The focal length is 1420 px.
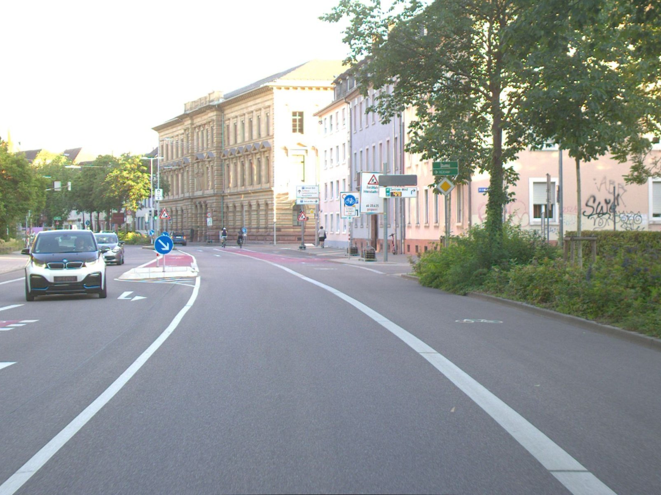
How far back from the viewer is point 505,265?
3510cm

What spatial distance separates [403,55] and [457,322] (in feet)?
43.6

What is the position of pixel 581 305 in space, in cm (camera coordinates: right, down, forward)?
(438, 101, 2480)

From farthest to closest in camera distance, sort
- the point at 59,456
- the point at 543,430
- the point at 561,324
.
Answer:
the point at 561,324 > the point at 543,430 > the point at 59,456

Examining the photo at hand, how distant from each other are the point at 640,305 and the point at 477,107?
17450 mm

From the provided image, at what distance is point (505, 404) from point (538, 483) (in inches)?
148

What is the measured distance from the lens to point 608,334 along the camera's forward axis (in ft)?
70.4

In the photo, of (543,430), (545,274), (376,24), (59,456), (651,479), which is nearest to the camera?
(651,479)

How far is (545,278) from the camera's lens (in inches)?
1124

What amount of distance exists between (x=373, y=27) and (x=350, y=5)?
30.9 inches

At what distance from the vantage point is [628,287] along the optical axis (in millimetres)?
23500

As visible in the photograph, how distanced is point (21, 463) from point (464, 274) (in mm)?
26561

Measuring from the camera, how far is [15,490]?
8.23 m

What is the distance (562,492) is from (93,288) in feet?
80.3

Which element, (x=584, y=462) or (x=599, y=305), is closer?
(x=584, y=462)

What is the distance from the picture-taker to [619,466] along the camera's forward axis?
9.25m

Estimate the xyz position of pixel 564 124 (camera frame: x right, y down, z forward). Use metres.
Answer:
(4.51, -2.35, 27.22)

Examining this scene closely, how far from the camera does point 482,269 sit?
34672 mm

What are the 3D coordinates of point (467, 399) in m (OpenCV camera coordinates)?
(1.23, 1.36, 12.76)

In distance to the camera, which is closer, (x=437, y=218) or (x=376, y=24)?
(x=376, y=24)

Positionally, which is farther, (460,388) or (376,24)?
(376,24)

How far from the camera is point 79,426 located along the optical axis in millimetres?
10819

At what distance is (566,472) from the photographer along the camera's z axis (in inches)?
352
